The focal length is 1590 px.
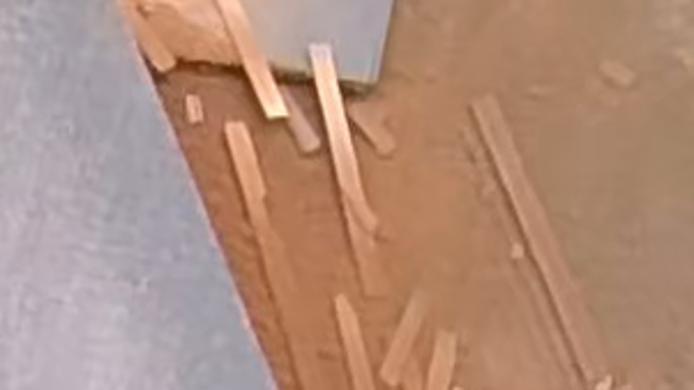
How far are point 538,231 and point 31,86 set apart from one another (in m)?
0.167

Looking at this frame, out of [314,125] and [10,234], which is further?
[314,125]

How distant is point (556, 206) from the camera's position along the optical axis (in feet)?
1.674

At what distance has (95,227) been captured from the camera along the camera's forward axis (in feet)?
1.425

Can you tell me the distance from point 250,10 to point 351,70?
0.039 m

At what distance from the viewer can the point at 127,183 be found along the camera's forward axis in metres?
0.438

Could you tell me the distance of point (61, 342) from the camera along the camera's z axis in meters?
0.425

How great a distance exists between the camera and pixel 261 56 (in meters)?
0.506

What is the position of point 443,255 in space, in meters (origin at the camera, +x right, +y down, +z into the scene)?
(0.030, 0.019, 0.501)

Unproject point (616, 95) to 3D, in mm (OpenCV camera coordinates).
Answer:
(87, -32, 523)

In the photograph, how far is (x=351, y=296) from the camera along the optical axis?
0.493 meters

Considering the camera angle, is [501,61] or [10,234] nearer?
[10,234]

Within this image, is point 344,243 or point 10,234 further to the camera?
point 344,243

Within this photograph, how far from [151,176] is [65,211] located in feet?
0.083

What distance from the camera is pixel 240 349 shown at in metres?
0.422

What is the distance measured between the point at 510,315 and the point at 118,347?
5.26 inches

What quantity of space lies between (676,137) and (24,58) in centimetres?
21.1

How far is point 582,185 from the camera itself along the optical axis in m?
0.513

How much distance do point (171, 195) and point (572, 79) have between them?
0.153 meters

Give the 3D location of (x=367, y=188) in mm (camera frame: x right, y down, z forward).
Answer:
(6, -2, 503)

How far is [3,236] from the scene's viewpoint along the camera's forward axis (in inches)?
17.03
